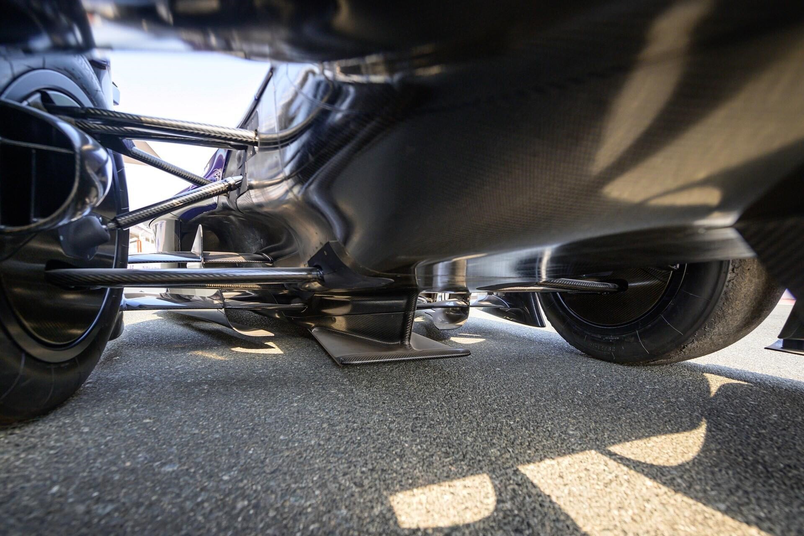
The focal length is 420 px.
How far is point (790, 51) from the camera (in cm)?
35.3
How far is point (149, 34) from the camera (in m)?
0.408
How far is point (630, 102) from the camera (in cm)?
40.3
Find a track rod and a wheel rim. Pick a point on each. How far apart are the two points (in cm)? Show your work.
Track rod: at (182, 277), depth ≈ 78.4 cm
Wheel rim: at (628, 300), depth ≈ 110.3 cm
Offset across the image ≈ 99.6 cm
Depth offset = 110.3 - 78.4 = 31.9 cm
Total distance = sqrt(offset across the image^2 + depth offset^2) = sqrt(99.6^2 + 31.9^2) = 104.6 cm
